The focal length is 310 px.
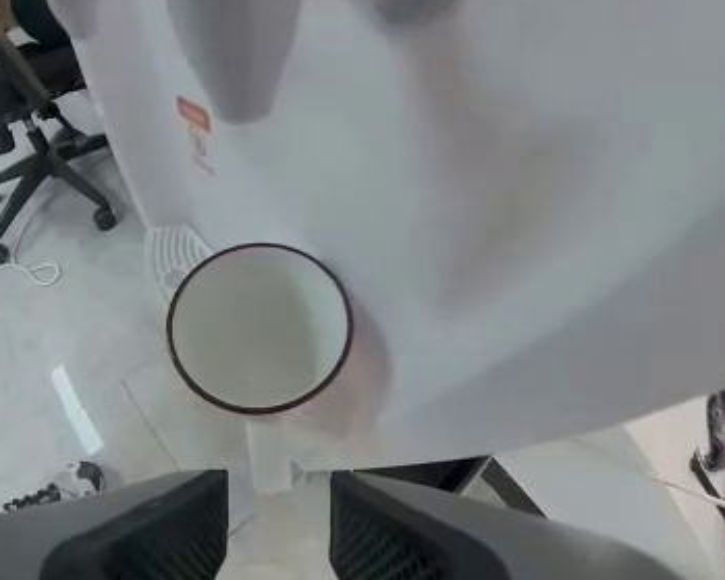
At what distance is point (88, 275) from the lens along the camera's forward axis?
62.5 centimetres

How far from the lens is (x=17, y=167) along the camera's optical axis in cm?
56.8

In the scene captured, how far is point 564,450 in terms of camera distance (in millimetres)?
433

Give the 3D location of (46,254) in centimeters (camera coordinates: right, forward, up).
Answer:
(-89.0, 61.4, 12.5)

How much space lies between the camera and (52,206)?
669 mm

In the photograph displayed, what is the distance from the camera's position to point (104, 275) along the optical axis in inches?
25.02

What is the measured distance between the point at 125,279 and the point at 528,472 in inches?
38.71

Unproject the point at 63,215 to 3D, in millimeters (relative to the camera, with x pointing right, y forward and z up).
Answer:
(-883, 669, 254)

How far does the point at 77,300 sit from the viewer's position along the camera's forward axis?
0.594m

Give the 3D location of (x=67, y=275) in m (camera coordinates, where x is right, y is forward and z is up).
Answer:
(-0.783, 0.610, 0.057)

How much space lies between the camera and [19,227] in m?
0.617

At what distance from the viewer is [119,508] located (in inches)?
1.99

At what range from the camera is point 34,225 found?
63.4cm
